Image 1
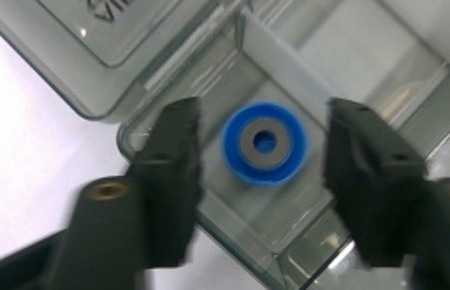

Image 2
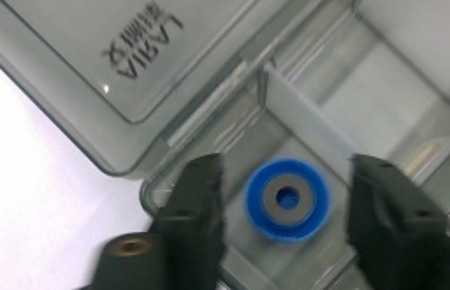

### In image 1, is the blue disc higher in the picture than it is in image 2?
Yes

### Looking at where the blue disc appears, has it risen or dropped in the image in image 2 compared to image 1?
Dropped

